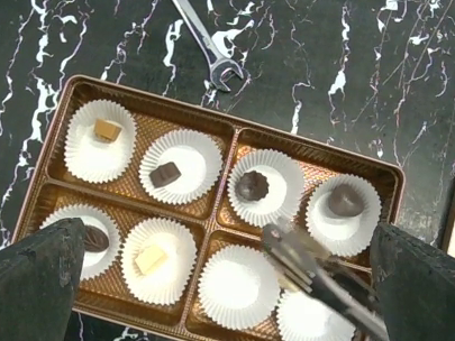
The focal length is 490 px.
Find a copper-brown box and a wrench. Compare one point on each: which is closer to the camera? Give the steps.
Copper-brown box: pixel (57, 190), depth ≈ 44.3 cm
Wrench: pixel (223, 66), depth ≈ 49.7 cm
Compare the depths: 44.3 < 49.7
Closer to the camera: copper-brown box
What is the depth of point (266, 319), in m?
0.450
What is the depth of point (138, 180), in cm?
46.4
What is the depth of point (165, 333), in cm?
41.3
